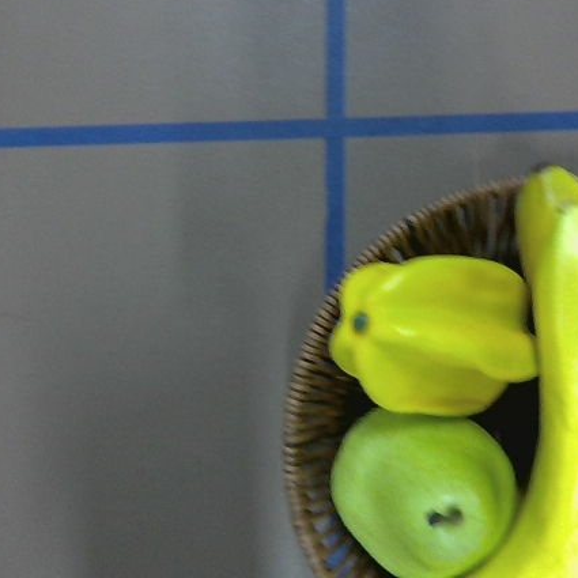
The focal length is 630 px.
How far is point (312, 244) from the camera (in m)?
0.32
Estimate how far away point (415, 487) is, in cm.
23.2
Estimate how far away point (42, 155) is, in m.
0.32
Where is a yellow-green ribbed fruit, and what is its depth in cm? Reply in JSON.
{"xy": [435, 335], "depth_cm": 22.9}
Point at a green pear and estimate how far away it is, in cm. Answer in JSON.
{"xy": [425, 498], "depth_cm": 22.9}
